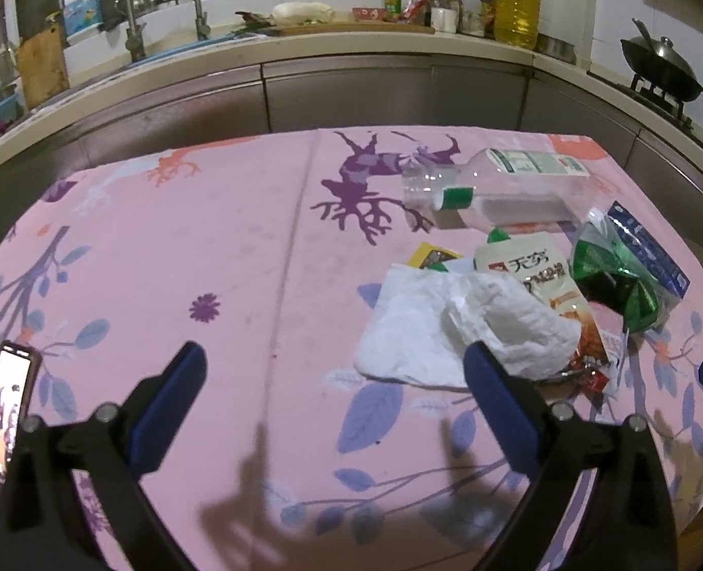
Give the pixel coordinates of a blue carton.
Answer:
(651, 251)

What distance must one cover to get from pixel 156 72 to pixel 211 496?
591mm

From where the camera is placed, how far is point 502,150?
24.5 cm

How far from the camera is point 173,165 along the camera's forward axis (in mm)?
365

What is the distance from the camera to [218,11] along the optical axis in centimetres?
61.7

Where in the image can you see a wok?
(661,70)

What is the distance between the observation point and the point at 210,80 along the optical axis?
428 mm

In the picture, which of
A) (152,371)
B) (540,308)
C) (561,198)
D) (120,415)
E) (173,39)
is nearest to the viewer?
(120,415)

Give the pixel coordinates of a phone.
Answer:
[5, 409]

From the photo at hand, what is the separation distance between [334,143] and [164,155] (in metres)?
0.27

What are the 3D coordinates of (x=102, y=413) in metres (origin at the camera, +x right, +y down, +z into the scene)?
(-0.067, 0.037, 0.061)

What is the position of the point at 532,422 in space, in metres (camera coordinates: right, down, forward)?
(0.049, 0.038, 0.069)

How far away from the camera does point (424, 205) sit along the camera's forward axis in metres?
0.26

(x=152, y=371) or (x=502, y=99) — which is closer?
(x=152, y=371)

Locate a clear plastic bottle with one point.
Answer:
(498, 189)

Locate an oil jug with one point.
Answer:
(516, 11)

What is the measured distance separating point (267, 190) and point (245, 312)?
152 mm

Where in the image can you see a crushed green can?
[615,281]

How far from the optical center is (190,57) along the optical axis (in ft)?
1.25

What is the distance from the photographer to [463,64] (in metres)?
0.59

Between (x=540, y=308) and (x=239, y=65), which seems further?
(x=239, y=65)

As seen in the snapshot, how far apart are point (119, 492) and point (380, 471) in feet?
0.47

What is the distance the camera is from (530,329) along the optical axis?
0.15m
